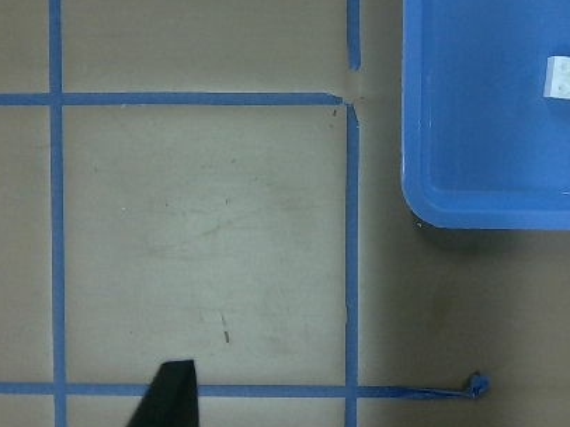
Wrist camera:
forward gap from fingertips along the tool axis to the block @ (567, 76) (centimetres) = 35.0
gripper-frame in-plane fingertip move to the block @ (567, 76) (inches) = 6.2 right; 2.5 up
